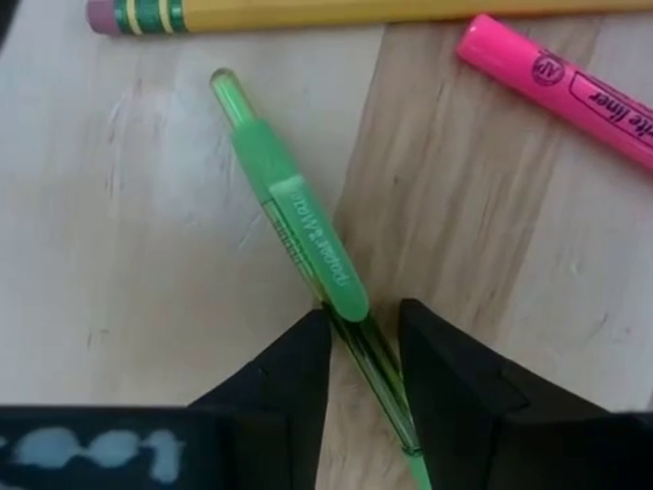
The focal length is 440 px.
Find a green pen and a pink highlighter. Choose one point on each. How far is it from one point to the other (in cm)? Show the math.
Green pen: at (295, 233), depth ≈ 8.0 cm
Pink highlighter: at (608, 116), depth ≈ 8.1 cm
Difference across the image ≈ 6.2 cm
Depth difference = 8.1 − 8.0 = 0.1 cm
Distance = √(difference across the image² + depth difference²) = √(6.2² + 0.1²) = 6.2 cm
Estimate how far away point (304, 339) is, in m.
0.082
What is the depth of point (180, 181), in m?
0.083
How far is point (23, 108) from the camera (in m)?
0.080
